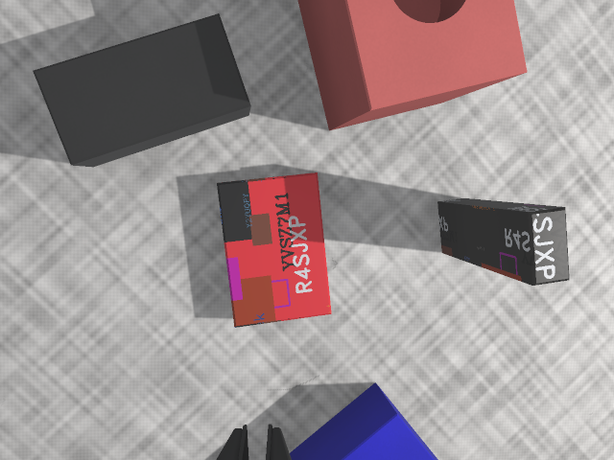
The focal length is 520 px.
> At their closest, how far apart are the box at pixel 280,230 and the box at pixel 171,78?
2 cm
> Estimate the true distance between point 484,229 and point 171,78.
12 cm
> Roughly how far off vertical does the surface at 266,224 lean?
90°
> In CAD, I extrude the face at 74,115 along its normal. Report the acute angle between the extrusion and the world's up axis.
0°
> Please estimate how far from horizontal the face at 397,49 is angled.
0°
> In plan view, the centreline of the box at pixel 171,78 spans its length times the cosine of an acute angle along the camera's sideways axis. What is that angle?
19°
